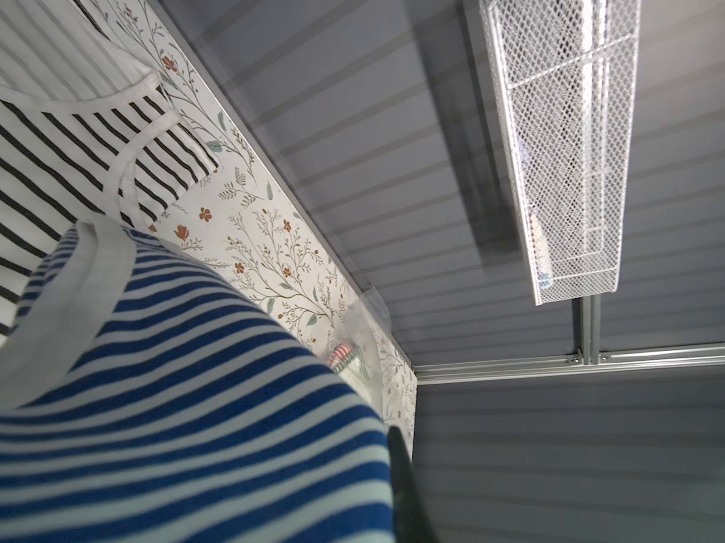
> camera to point [482, 33] distance pls
Give it in centimetres. Number only.
36.2
> Say the depth of point [60, 98]. Give it in centimetres. Number only.
28.1
> How far away does point [300, 65] sit from the point where this was shot (centimetres)? Number only.
42.9
> Work out how far point [220, 154] is from the camera's viewpoint. Give it in centimetres. Number only.
42.3
